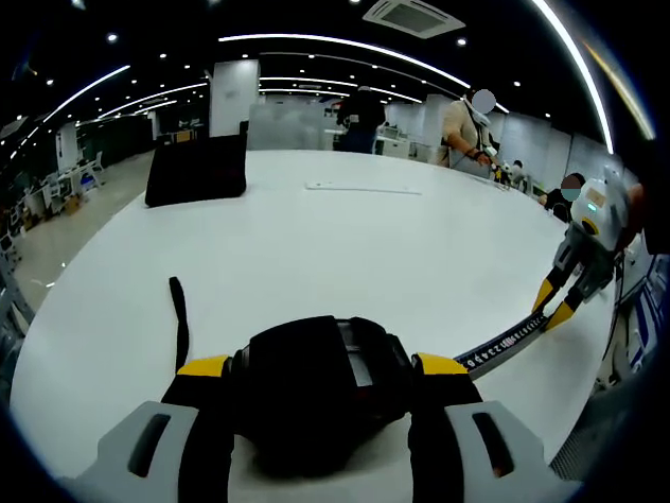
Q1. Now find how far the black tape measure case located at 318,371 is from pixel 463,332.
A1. around 7.3 inches

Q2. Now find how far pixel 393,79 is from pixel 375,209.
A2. around 268.9 inches

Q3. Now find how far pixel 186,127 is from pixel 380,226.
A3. around 229.1 inches

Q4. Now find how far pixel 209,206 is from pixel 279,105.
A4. around 44.4 inches

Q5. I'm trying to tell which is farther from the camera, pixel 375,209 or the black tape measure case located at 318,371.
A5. pixel 375,209

